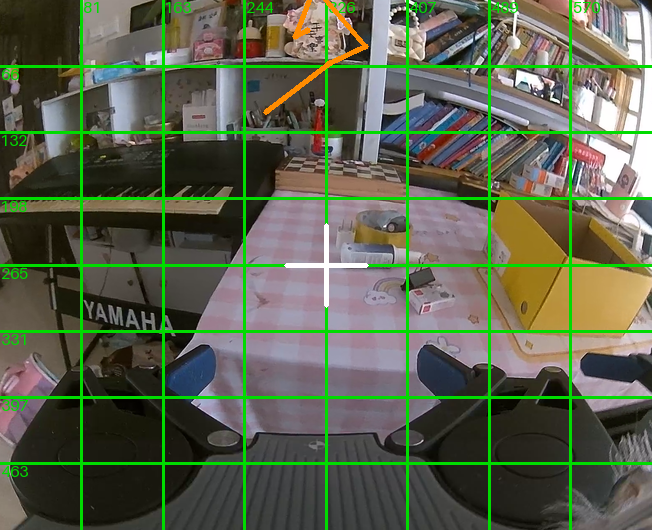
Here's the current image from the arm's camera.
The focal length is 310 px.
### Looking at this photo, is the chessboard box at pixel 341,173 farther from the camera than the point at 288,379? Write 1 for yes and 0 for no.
1

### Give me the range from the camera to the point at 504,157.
794mm

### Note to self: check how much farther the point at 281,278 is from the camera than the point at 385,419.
65mm

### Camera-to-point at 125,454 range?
45mm

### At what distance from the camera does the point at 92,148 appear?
831mm

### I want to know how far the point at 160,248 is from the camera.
1011mm

